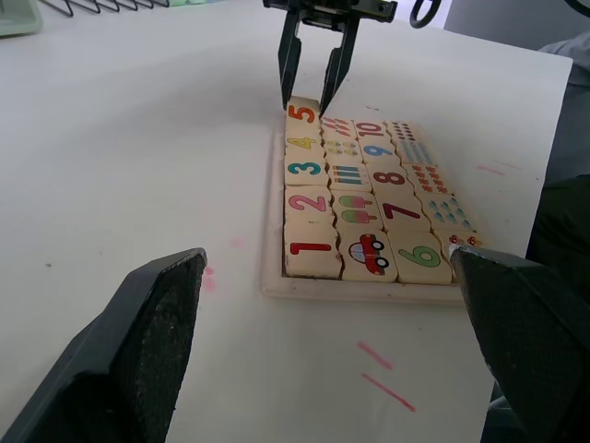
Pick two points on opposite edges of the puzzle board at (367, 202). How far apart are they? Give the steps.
Physical size ~ 12.4 cm
Edges: (269, 195), (469, 211)
Size in the image = sqrt((469 - 269)**2 + (211 - 195)**2) = 201 px
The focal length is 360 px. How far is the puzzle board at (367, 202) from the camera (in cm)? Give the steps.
Distance from the camera = focal length * physical size / size in the image = 360 * 12.4 / 201 = 22.2 cm
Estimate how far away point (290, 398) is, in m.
0.131
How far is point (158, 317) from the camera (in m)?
0.070
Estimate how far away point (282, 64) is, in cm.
30.4
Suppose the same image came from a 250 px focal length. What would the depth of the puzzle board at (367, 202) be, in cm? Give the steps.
Distance from the camera = focal length * physical size / size in the image = 250 * 12.4 / 201 = 15.4 cm
